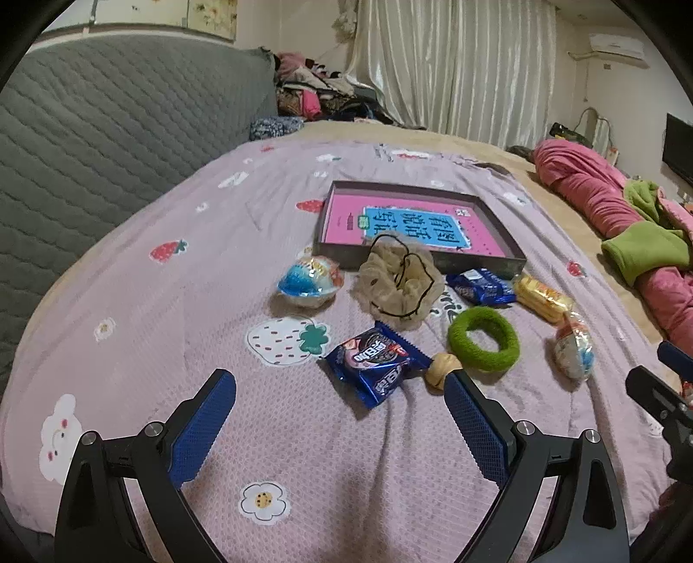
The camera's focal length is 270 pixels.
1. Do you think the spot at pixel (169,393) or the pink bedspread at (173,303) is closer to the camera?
the spot at pixel (169,393)
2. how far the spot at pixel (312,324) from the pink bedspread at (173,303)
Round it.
around 16 centimeters
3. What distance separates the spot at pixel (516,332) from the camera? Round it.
around 25 centimeters
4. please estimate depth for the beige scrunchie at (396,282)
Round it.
around 29 centimeters
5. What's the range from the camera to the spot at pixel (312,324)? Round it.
around 26 centimeters
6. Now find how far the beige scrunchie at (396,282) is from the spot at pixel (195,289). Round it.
around 23 centimeters
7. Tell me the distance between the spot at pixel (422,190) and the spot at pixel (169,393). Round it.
around 53 centimeters
